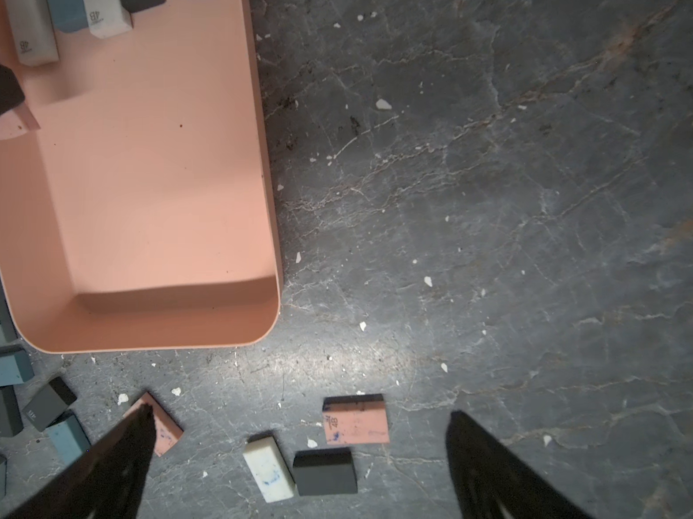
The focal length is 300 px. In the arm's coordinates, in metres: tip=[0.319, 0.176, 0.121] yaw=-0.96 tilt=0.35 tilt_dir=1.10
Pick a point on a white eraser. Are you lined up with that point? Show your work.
White eraser: at (261, 453)
Spot straight below the gripper: (334, 306)
Gap right in the image ≈ -0.052 m
Gap up in the image ≈ -0.110 m
Image right, in the arm's axes = (cos(yaw), sin(yaw)) = (cos(-0.96), sin(-0.96)) = (0.574, -0.819)
Image up, in the arm's axes = (-sin(yaw), cos(yaw)) = (0.819, 0.574)
Move = gap right × image right + gap up × image up = -0.052 × (0.574, -0.819) + (-0.110) × (0.819, 0.574) = (-0.120, -0.021) m
Goal = tip + move = (0.319, 0.176) + (-0.120, -0.021) = (0.199, 0.155) m
Length of the move = √((-0.120)² + (-0.021)²) = 0.122 m
Lined up (within 0.02 m)? 0.122 ≥ 0.02, so no
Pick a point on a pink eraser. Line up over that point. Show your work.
Pink eraser: at (167, 429)
Spot straight below the gripper: (334, 306)
Gap right in the image ≈ -0.129 m
Gap up in the image ≈ -0.101 m
Image right, in the arm's axes = (cos(yaw), sin(yaw)) = (cos(-0.96), sin(-0.96)) = (0.574, -0.819)
Image up, in the arm's axes = (-sin(yaw), cos(yaw)) = (0.819, 0.574)
Move = gap right × image right + gap up × image up = -0.129 × (0.574, -0.819) + (-0.101) × (0.819, 0.574) = (-0.157, 0.048) m
Goal = tip + move = (0.319, 0.176) + (-0.157, 0.048) = (0.162, 0.224) m
Length of the move = √((-0.157)² + 0.048²) = 0.164 m
Lined up before the move (within 0.02 m)? 0.164 ≥ 0.02, so no
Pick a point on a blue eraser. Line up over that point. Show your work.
Blue eraser: at (70, 440)
Spot straight below the gripper: (334, 306)
Gap right in the image ≈ -0.223 m
Gap up in the image ≈ -0.123 m
Image right, in the arm's axes = (cos(yaw), sin(yaw)) = (cos(-0.96), sin(-0.96)) = (0.574, -0.819)
Image up, in the arm's axes = (-sin(yaw), cos(yaw)) = (0.819, 0.574)
Move = gap right × image right + gap up × image up = -0.223 × (0.574, -0.819) + (-0.123) × (0.819, 0.574) = (-0.229, 0.112) m
Goal = tip + move = (0.319, 0.176) + (-0.229, 0.112) = (0.090, 0.288) m
Length of the move = √((-0.229)² + 0.112²) = 0.255 m
Lined up before the move (within 0.02 m)? 0.255 ≥ 0.02, so no
